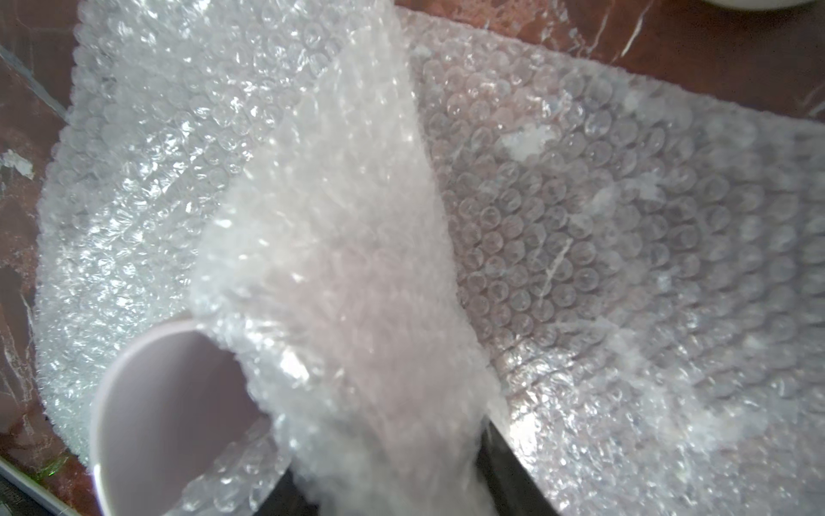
Project the fingertip-to-bubble wrap at (x=631, y=198) vector onto the approach axis: how long is it? (in metres) A rough figure will do.
~0.06 m
how far is the bubble wrap at (x=631, y=198) off the gripper centerline, left or right? (in metres) A rough figure will do.
0.09 m to the right
